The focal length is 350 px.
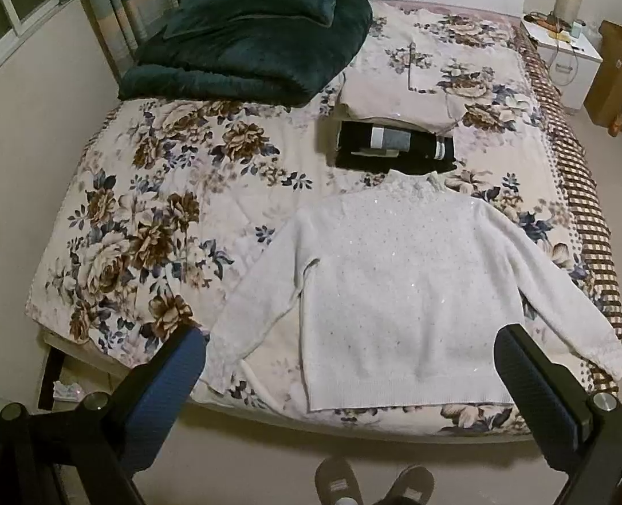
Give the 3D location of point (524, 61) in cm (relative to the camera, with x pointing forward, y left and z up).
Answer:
(110.8, -89.4, 79.9)

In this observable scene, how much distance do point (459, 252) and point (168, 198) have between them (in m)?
0.790

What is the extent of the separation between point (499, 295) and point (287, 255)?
19.53 inches

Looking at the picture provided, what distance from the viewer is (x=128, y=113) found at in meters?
1.163

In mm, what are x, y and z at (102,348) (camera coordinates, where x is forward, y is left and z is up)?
(786, 555, -264)

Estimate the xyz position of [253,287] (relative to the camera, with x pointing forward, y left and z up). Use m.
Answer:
(0.795, 0.132, -0.080)

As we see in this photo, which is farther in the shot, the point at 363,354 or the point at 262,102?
the point at 262,102

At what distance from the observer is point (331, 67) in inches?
42.87

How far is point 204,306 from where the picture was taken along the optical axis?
0.793 metres

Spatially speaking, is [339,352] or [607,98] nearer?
[339,352]

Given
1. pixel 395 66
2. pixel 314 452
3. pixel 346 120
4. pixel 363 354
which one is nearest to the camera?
pixel 363 354

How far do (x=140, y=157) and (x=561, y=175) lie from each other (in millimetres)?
1330

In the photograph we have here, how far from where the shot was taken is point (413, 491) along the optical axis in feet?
2.860

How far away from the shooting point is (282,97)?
3.458 ft

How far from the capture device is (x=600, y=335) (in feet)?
1.982

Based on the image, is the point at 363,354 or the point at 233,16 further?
the point at 233,16

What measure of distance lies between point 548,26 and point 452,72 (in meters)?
0.970

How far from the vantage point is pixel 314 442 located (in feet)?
3.311

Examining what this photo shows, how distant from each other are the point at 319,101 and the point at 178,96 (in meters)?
0.541

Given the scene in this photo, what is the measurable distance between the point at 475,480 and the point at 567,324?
63.1 centimetres

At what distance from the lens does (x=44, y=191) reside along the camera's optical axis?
1.077 m

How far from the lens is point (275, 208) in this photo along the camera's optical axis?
35.09 inches

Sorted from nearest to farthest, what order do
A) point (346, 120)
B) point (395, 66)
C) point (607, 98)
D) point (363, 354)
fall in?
point (363, 354)
point (346, 120)
point (395, 66)
point (607, 98)
